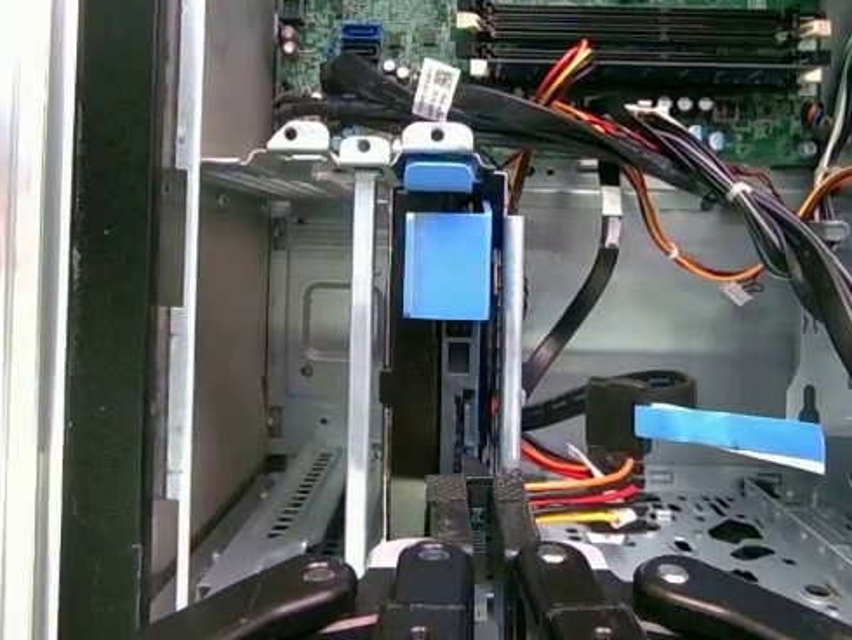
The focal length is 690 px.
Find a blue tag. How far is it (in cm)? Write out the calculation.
Position in the image: (729, 433)
Endpoints: (636, 412), (827, 451)
Size in the image = sqrt((827 - 636)**2 + (451 - 412)**2) = 195 px
True size ~ 3.4 cm
Depth = focal length * true size / size in the image = 690 * 3.4 / 195 = 12.0 cm
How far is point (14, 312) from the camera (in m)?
0.330
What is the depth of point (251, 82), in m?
0.275
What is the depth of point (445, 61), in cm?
31.1
